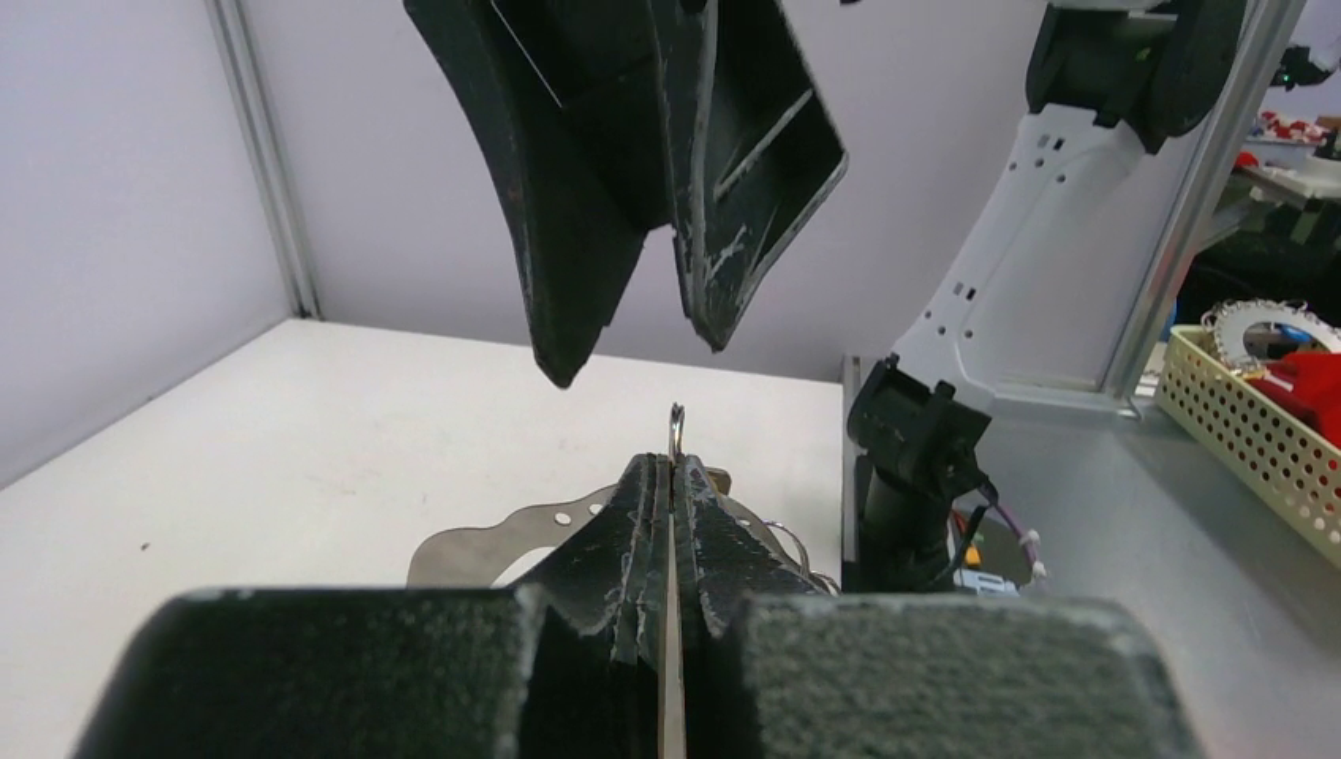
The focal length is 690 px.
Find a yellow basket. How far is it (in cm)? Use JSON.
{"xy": [1278, 454], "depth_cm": 58.5}
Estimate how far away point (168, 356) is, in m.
0.74
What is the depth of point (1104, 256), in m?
0.70
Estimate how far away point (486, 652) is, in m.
0.03
